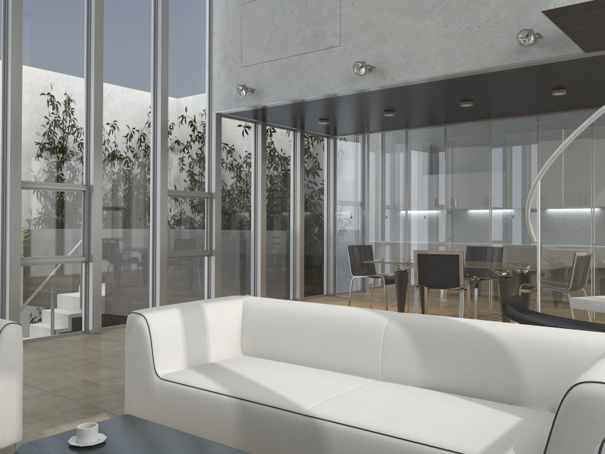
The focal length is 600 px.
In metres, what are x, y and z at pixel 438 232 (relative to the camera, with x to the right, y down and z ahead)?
(2.02, 0.07, 8.99)

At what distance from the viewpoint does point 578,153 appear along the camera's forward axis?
7.82 metres

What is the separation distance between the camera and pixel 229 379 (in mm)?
3158

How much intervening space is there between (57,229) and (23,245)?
0.40 meters

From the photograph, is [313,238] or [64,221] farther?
[313,238]

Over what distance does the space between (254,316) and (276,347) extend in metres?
0.27

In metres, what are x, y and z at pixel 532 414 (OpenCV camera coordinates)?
(0.99, 0.80, 2.60)

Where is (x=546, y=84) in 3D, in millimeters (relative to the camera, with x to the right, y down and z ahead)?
(2594, -1510, 6384)

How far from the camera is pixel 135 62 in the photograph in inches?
280

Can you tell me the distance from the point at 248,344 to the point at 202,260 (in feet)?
14.1

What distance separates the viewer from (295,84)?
7.15 metres

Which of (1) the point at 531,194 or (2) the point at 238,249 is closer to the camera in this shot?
(1) the point at 531,194

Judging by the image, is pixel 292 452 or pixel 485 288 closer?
pixel 292 452

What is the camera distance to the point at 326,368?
343 cm

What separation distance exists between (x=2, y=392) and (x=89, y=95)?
4359mm

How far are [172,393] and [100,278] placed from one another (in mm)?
3775

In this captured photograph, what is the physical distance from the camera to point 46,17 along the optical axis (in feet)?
20.4

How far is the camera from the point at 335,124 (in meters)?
8.98

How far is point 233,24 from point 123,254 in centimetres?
328

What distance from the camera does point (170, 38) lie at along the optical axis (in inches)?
296

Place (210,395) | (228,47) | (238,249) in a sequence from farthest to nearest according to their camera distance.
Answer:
1. (238,249)
2. (228,47)
3. (210,395)

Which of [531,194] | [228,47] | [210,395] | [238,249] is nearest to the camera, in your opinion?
[210,395]

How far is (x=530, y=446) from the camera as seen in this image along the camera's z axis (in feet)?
7.33
